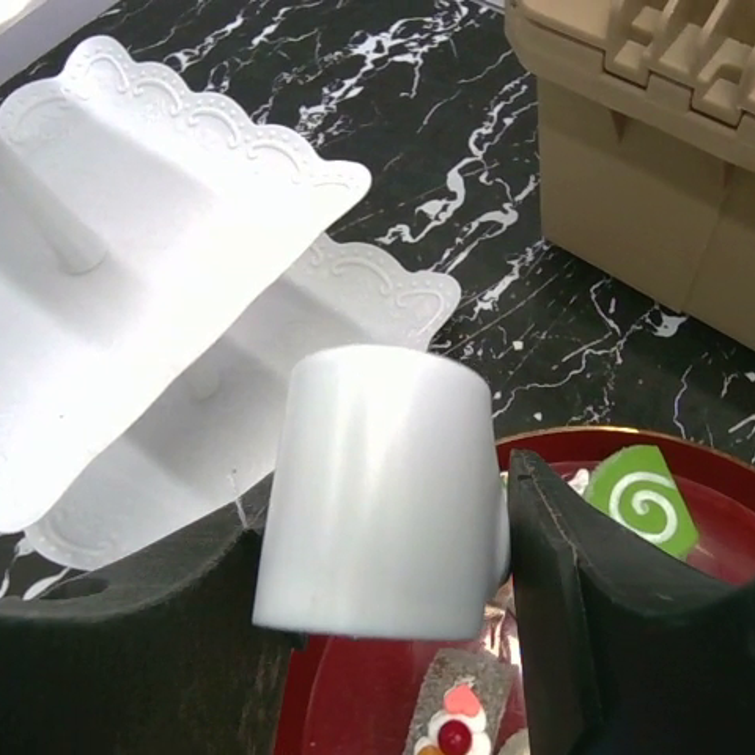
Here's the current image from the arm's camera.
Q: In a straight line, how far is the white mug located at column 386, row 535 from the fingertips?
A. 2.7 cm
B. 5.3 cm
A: B
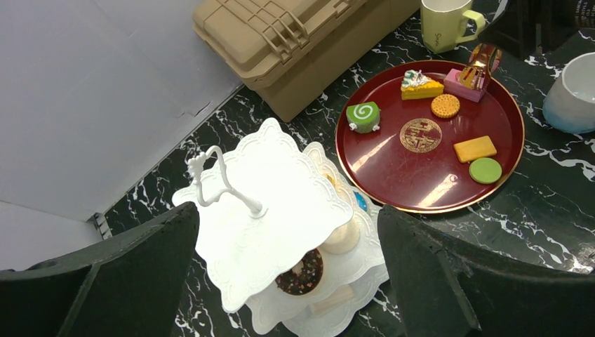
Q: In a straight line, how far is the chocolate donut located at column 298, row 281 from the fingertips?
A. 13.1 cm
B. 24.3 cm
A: B
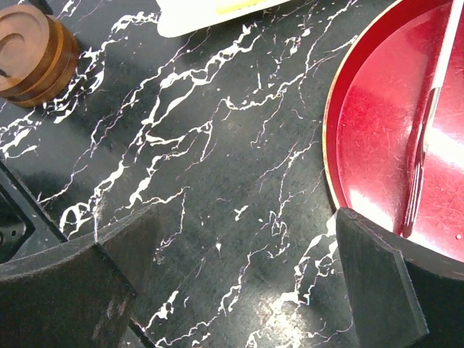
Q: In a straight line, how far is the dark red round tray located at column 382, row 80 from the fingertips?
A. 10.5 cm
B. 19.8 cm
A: B
